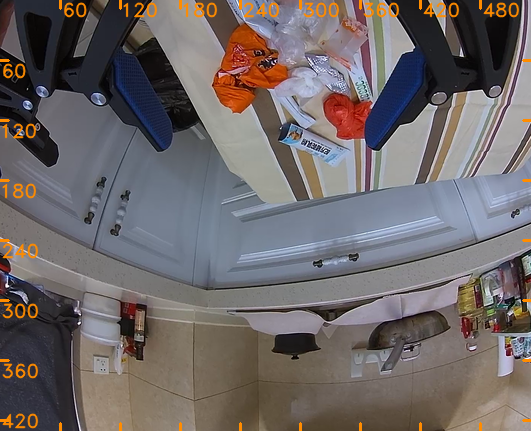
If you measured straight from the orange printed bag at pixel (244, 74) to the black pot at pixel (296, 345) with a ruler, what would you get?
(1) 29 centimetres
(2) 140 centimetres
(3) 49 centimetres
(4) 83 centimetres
4

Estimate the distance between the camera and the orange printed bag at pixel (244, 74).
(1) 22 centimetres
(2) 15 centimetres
1

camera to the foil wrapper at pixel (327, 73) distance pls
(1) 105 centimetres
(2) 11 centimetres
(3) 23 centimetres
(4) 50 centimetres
3

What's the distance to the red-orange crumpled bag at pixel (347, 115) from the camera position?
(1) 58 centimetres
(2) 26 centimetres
2

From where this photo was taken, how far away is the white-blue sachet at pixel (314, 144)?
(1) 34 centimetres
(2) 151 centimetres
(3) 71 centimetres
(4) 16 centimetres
1

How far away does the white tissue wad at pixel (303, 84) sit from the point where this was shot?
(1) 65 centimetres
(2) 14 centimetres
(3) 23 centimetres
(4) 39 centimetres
3

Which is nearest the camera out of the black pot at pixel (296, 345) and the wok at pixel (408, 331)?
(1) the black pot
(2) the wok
2

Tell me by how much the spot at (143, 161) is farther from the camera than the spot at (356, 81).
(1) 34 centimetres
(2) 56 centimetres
1

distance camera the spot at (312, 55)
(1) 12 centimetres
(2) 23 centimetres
2

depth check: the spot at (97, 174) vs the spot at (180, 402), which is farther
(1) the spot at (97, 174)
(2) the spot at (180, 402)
2

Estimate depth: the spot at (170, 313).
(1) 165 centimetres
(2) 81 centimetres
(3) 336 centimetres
2

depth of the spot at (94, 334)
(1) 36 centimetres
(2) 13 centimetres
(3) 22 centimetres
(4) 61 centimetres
4

